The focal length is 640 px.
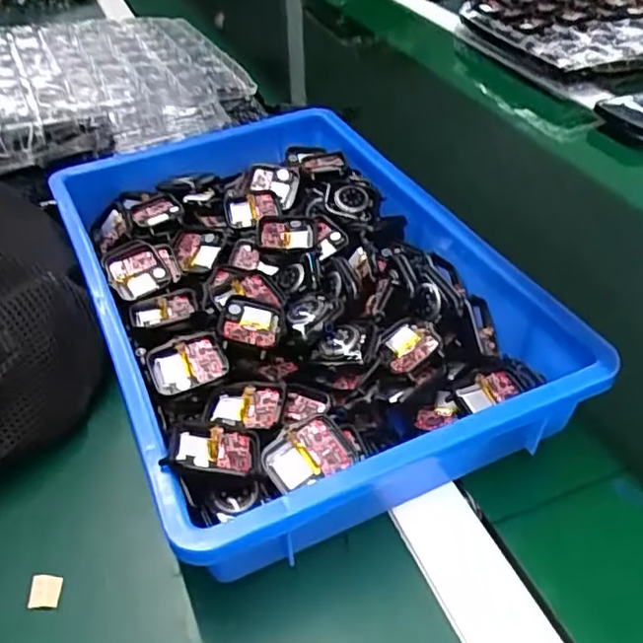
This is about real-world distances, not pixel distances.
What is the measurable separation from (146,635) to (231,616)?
0.041 m

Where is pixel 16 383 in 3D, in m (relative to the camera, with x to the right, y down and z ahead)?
(-0.176, 0.036, 0.372)

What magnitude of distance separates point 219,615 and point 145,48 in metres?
0.524

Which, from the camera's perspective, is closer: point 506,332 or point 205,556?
point 205,556

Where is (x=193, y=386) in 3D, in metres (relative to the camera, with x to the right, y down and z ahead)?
(-0.072, 0.037, 0.364)

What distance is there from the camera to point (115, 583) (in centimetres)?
33.0

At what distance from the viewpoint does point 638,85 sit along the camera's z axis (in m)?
0.801

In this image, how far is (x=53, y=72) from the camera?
569mm

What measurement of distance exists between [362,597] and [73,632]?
0.467 feet

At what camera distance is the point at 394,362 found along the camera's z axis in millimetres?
392

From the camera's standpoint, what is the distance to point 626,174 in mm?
749

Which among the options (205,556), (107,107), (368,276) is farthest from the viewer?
(107,107)

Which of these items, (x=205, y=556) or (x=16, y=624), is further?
(x=16, y=624)

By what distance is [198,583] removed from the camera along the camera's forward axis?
1.059 feet

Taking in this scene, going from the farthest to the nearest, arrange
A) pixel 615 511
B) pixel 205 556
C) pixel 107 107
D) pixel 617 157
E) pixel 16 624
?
pixel 617 157 > pixel 107 107 > pixel 615 511 > pixel 16 624 > pixel 205 556

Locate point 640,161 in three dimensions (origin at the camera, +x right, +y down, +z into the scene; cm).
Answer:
(35.6, -17.9, 71.7)

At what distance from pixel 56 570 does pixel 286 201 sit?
0.319m

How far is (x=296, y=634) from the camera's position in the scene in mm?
310

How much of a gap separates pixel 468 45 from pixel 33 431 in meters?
0.866

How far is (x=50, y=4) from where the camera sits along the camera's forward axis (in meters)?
1.069

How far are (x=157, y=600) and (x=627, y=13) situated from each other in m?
0.937

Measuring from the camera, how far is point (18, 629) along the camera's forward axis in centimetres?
31.4

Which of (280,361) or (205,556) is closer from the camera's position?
(205,556)
